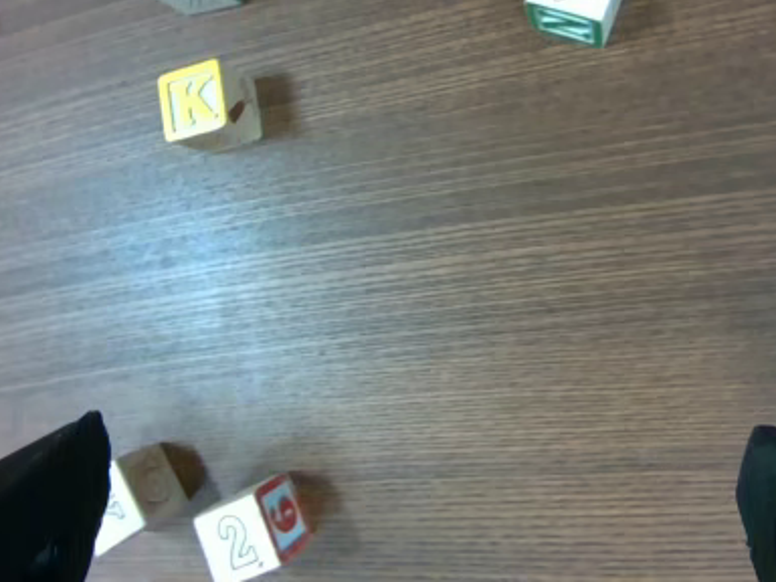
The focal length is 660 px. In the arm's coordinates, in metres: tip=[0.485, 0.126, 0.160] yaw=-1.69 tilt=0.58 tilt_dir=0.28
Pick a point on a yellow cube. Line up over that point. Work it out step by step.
Yellow cube: pixel (209, 95)
Going straight down, the gripper lands at: (530, 348)
Gap right in the image ≈ -0.127 m
Gap up in the image ≈ 0.101 m
Image right, in the arm's axes = (cos(yaw), sin(yaw)) = (cos(-1.69), sin(-1.69)) = (-0.119, -0.993)
Image up, in the arm's axes = (-sin(yaw), cos(yaw)) = (0.993, -0.119)
Move = gap right * image right + gap up * image up = -0.127 * (-0.119, -0.993) + 0.101 * (0.993, -0.119) = (0.115, 0.114) m
Target = tip + move = (0.485, 0.126) + (0.115, 0.114) = (0.600, 0.240) m
Length of the move = sqrt(0.115^2 + 0.114^2) = 0.162 m
Already lined up (within 0.02 m)? 0.162 >= 0.02, so no
